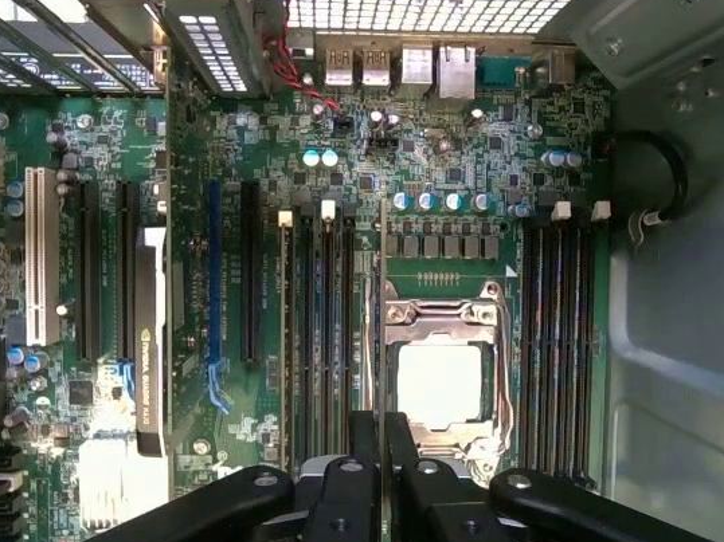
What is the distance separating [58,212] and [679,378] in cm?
29.9

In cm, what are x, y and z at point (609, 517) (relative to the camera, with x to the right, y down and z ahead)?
(4.1, 4.1, 9.0)

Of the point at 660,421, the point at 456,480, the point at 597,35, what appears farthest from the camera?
the point at 660,421

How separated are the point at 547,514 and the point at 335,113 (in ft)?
0.71

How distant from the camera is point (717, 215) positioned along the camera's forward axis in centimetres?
21.0

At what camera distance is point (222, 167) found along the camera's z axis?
0.27 meters

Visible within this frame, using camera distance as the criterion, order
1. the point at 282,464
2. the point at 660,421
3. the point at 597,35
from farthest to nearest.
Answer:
1. the point at 282,464
2. the point at 660,421
3. the point at 597,35

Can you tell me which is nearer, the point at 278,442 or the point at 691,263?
the point at 691,263

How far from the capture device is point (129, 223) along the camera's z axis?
0.25m

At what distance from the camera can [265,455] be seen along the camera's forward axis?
0.27 meters

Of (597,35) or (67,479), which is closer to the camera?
(597,35)

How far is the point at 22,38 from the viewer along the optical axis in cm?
19.0

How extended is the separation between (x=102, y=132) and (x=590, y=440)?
0.982 feet

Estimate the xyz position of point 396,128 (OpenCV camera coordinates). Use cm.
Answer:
(1.8, -7.3, 27.0)

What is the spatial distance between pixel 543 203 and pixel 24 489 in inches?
11.97

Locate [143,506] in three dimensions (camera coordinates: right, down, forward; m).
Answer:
(-0.111, 0.119, 0.262)

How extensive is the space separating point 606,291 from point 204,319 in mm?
207

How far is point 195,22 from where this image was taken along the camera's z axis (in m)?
0.17

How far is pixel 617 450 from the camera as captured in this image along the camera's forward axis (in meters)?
0.28

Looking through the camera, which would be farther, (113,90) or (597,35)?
(113,90)

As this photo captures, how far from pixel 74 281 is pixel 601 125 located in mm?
284

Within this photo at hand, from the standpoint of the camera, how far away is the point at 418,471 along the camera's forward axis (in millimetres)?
110

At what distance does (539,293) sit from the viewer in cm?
28.1
